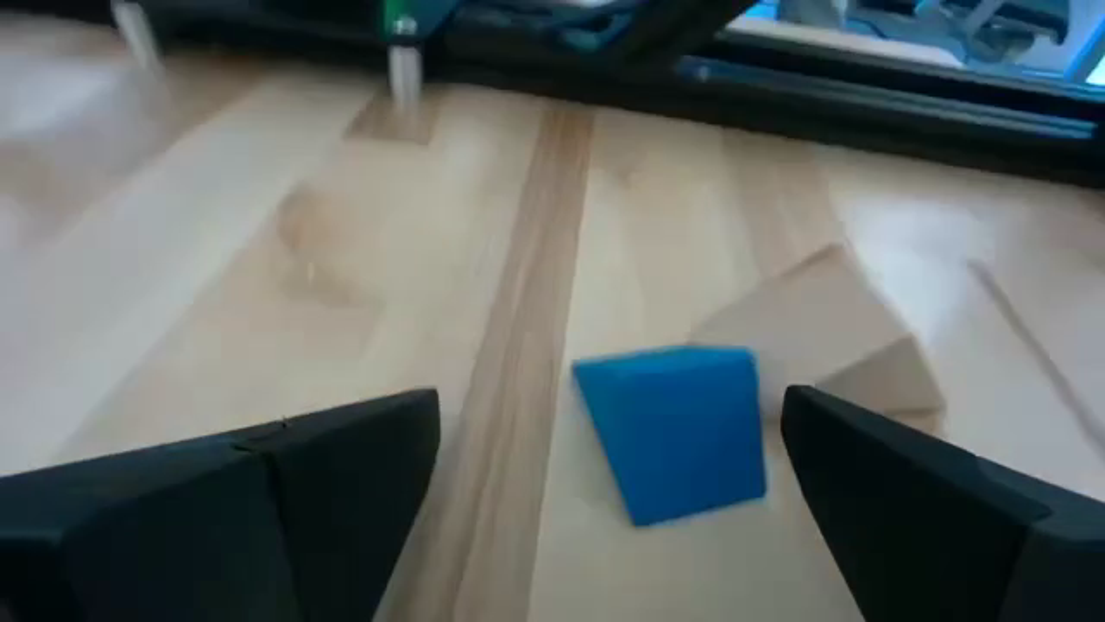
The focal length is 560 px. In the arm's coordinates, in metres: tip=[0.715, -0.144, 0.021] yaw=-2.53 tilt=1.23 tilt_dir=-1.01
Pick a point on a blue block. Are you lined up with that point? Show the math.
Blue block: at (672, 429)
Where the gripper would land if lowered straight down: (609, 414)
Offset right in the picture: about 0.011 m
Offset up in the picture: about -0.005 m
Picture right, in the arm's axes = (cos(yaw), sin(yaw)) = (cos(-2.53), sin(-2.53)) = (-0.819, -0.574)
Picture up, in the arm's axes = (-sin(yaw), cos(yaw)) = (0.574, -0.819)
Move = offset right * picture right + offset up * picture up = 0.011 * (-0.819, -0.574) + (-0.005) * (0.574, -0.819) = (-0.012, -0.002) m
Goal = tip + move = (0.715, -0.144) + (-0.012, -0.002) = (0.703, -0.146) m
Length of the move = sqrt((-0.012)^2 + (-0.002)^2) = 0.012 m
Lined up (within 0.02 m)? 0.012 < 0.02, so yes
